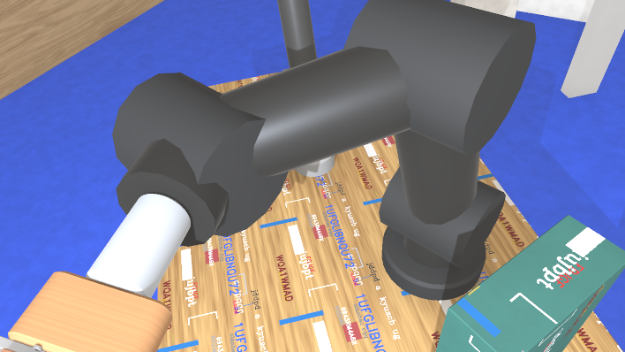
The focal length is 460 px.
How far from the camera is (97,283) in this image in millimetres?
270

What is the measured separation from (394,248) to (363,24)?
0.343 meters

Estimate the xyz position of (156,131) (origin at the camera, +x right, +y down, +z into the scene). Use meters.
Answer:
(-0.116, -0.033, 0.340)

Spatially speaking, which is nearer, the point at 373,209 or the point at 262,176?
the point at 262,176

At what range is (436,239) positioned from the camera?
1.724 feet

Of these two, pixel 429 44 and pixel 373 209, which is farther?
pixel 373 209

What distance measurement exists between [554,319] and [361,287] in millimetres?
297

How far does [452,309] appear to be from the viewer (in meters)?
0.354

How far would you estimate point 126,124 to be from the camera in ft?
1.180

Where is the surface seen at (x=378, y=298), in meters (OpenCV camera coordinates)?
(0.085, 0.159, 0.603)

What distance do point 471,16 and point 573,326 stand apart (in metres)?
0.287

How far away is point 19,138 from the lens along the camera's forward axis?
2435 mm

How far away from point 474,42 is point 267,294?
0.426m

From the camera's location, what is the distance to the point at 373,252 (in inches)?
25.77

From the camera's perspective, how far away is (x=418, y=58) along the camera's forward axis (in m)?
0.328

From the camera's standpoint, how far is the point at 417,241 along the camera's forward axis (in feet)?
1.827

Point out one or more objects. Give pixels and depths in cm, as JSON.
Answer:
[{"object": "box", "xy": [520, 319], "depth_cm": 34.6}]
